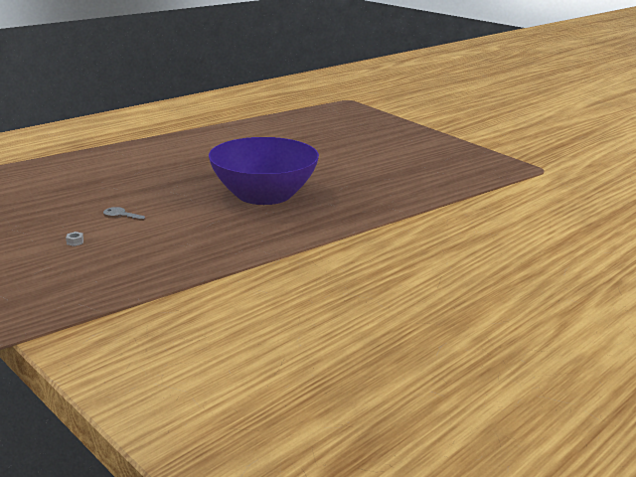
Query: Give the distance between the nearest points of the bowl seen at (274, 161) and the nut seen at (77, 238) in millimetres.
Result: 136
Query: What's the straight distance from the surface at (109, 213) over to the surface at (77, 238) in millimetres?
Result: 62
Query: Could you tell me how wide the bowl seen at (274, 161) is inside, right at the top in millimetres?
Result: 104
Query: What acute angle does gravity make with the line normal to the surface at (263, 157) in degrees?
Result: 58
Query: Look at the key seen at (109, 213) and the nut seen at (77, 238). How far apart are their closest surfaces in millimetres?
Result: 47
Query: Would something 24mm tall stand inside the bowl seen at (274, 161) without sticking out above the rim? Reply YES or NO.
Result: YES
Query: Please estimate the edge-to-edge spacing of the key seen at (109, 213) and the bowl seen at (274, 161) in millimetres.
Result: 78
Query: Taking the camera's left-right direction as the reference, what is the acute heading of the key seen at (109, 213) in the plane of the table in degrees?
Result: 13
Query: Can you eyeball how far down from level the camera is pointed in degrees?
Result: 26
